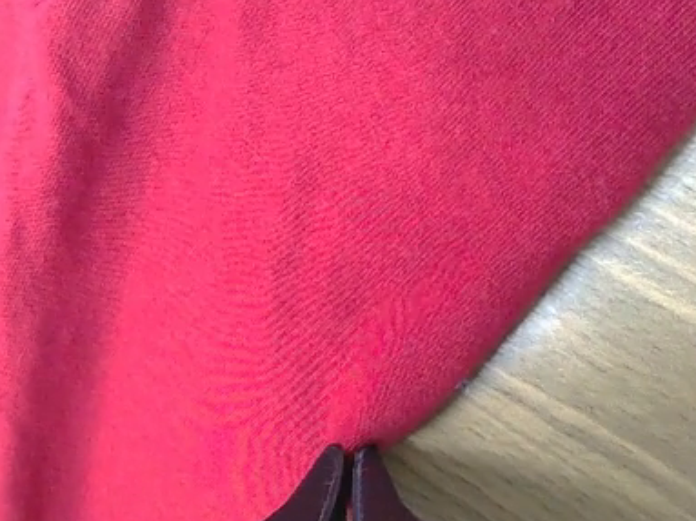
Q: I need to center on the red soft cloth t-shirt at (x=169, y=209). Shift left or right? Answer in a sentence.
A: To grasp the red soft cloth t-shirt at (x=169, y=209), the jaws have to slide left.
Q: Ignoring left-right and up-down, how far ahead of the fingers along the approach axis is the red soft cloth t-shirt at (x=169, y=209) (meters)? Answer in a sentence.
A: Only counting the approach direction, the red soft cloth t-shirt at (x=169, y=209) is forward of the fingertip plane by 0.047 m.
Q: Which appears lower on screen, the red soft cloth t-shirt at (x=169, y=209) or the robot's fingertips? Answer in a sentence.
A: The robot's fingertips are lower in the photo.
